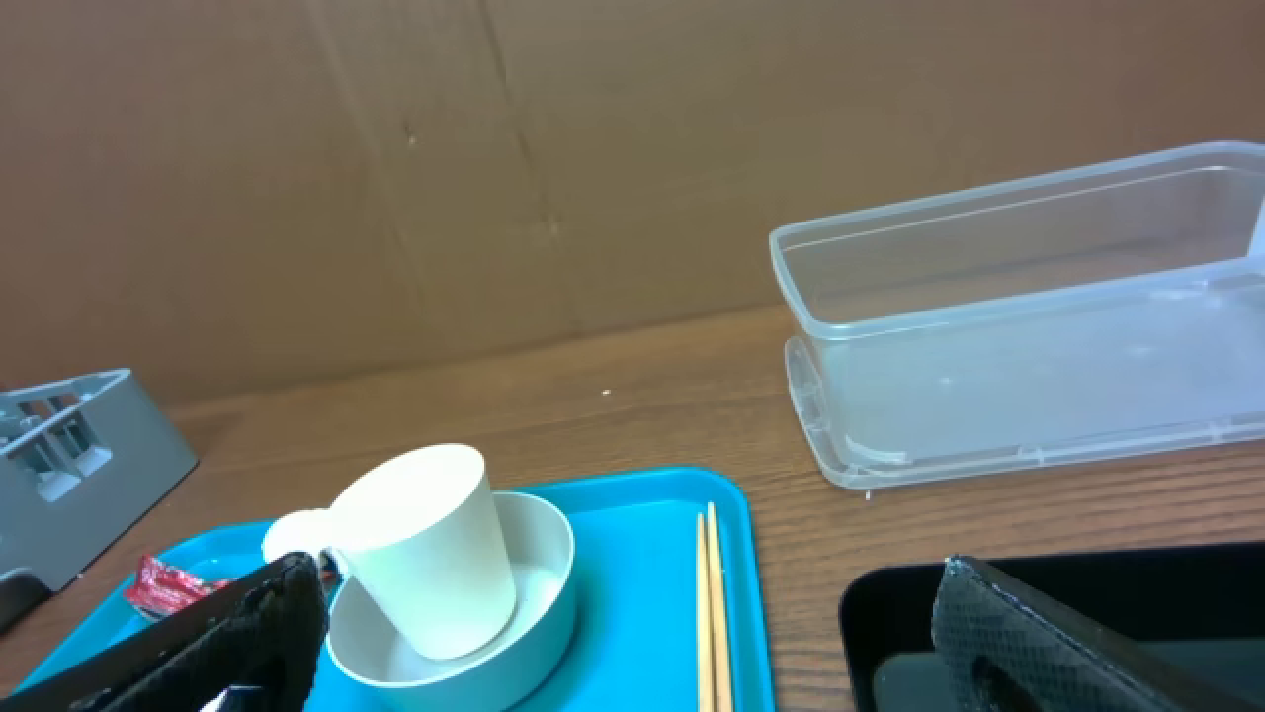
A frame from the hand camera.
Determine whether the round white cup is wider than 10 centimetres. Yes or no? Answer: No.
From the image, estimate how long the round white cup really is. Report lengths in cm. Tell me briefly. Answer: Roughly 10.3 centimetres at its longest.
Can you measure the round white cup at (x=416, y=525) to the small white bowl at (x=477, y=683), in cm? Tell me briefly. Answer: About 7.1 centimetres apart.
Quick one: depth of the round white cup, in cm? Tell me briefly. Answer: Around 28.3 centimetres.
